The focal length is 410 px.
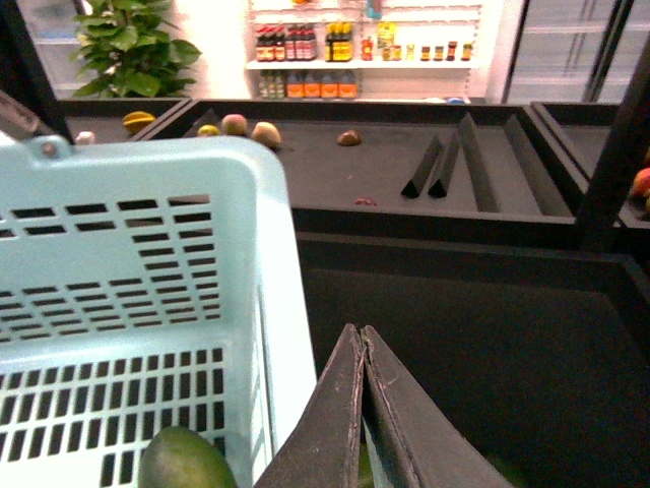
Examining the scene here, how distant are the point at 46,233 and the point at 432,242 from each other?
631mm

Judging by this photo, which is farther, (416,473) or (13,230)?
(13,230)

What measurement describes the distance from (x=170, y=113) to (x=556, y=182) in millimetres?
1198

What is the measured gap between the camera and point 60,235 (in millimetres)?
257

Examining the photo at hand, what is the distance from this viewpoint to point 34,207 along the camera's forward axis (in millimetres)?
237

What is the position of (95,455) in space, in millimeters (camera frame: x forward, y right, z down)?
(307, -176, 158)

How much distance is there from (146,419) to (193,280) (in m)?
0.123

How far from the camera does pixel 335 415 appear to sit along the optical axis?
2.71 inches

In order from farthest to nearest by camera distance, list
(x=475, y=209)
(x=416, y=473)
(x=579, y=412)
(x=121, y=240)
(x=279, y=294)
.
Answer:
(x=475, y=209) → (x=579, y=412) → (x=121, y=240) → (x=279, y=294) → (x=416, y=473)

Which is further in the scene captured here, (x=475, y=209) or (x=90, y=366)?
(x=475, y=209)

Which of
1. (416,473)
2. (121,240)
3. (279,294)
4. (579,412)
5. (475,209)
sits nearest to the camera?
(416,473)

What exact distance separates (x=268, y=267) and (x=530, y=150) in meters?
1.173

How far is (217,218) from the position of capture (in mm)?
264

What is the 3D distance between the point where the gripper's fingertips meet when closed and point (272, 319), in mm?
79

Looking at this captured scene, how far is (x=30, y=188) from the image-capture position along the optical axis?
0.749ft

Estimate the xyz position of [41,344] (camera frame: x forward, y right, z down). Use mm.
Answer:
(346, -246, 82)

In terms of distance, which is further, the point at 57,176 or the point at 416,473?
the point at 57,176

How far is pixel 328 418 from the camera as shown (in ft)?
0.224

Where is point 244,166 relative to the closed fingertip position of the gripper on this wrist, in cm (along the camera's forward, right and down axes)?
(13.3, -5.5, -7.0)

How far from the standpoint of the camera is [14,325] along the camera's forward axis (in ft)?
1.084

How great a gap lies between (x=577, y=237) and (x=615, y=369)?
0.252 metres

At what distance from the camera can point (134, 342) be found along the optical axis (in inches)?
14.15

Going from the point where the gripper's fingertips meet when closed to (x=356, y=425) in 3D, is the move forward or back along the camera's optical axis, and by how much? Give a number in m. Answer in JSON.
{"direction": "back", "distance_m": 0.033}

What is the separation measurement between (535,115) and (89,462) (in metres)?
1.400

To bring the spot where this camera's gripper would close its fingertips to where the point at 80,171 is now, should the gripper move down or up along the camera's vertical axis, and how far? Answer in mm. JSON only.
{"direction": "up", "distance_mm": 66}

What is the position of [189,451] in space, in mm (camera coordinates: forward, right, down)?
(272, -92, 138)

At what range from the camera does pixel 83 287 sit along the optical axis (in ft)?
0.988
